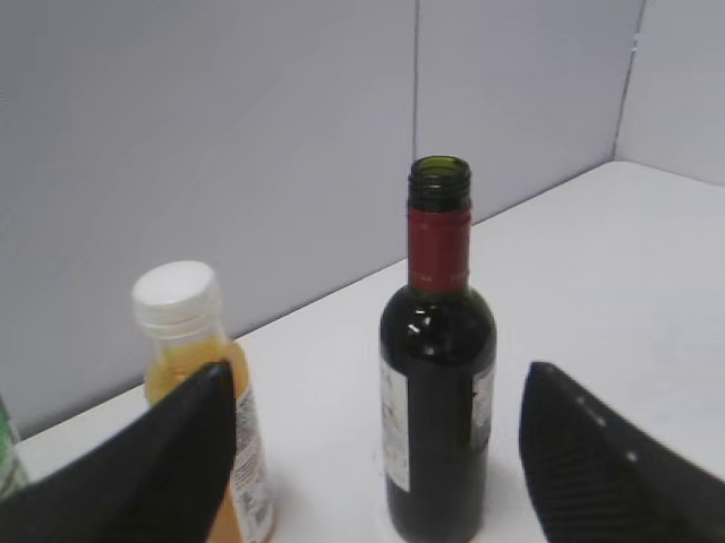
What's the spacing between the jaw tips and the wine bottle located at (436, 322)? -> 5.7 in
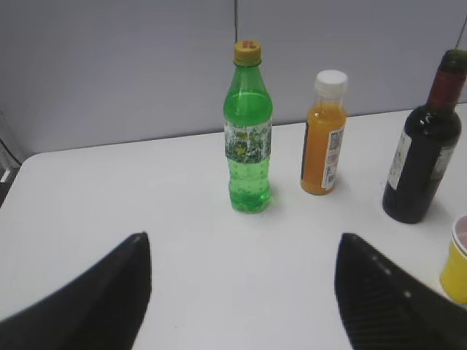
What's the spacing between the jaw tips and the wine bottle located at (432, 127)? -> 13.3 in
